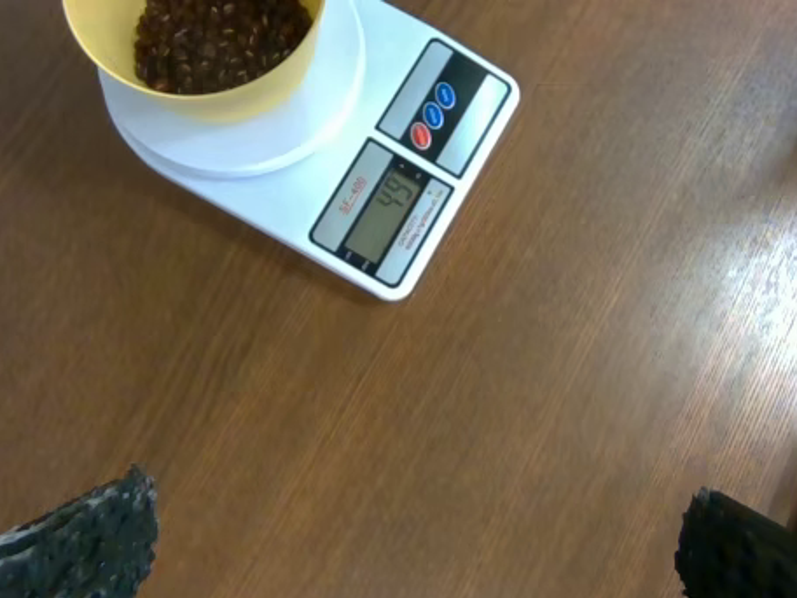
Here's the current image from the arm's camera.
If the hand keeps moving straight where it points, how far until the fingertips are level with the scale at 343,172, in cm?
24.3 centimeters
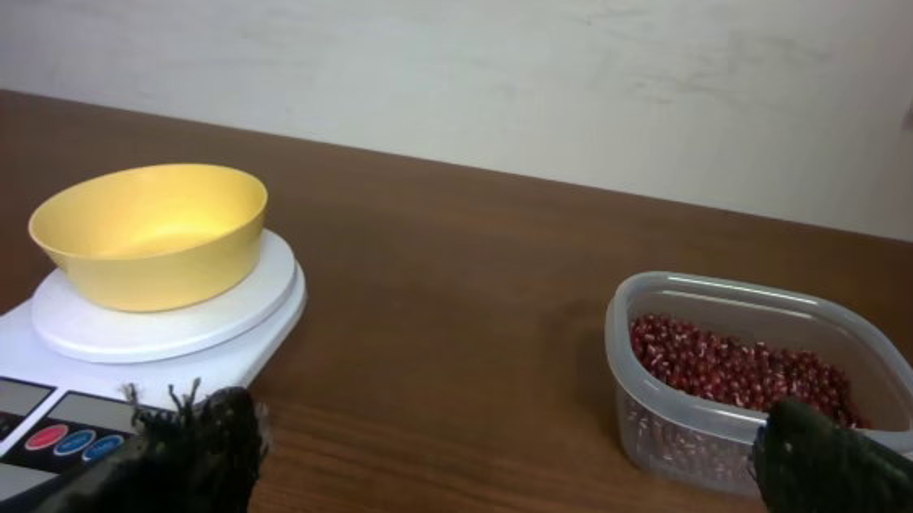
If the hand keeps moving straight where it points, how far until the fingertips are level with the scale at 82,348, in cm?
15.2 centimeters
